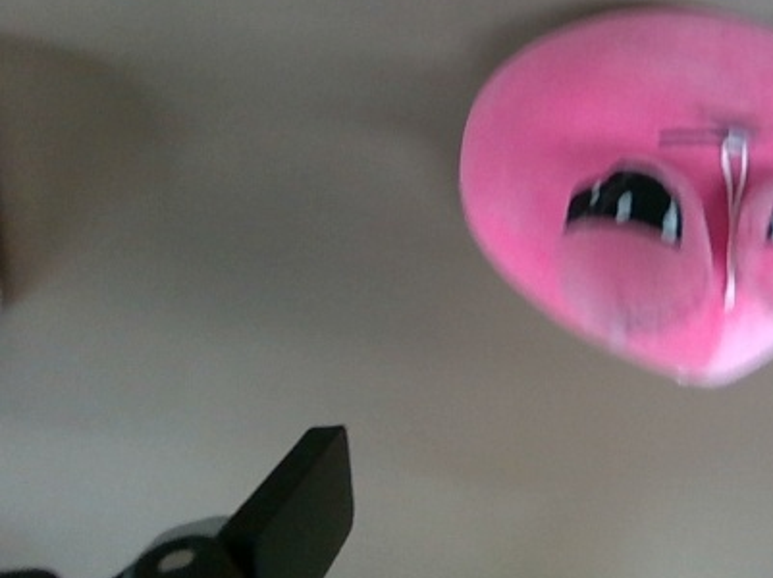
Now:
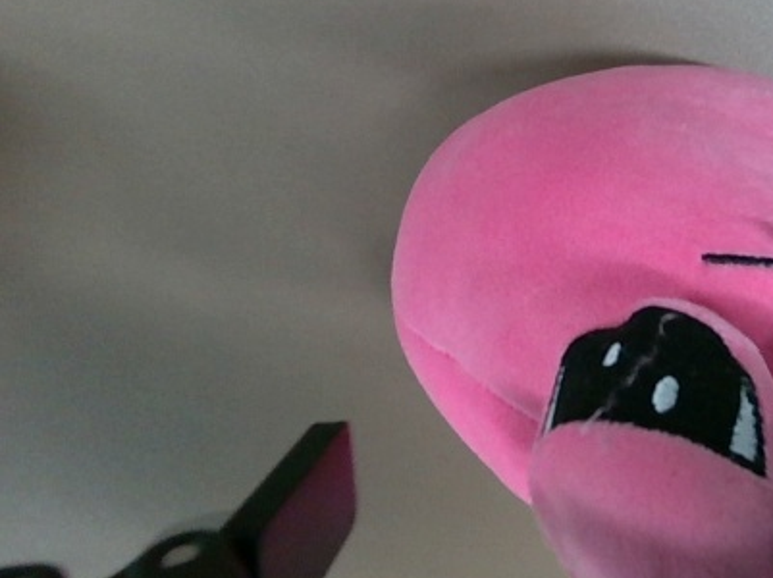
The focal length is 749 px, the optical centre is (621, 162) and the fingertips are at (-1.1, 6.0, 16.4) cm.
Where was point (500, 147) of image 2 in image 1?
[523, 80]
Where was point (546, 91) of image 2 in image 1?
[554, 37]
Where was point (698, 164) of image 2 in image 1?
[656, 79]
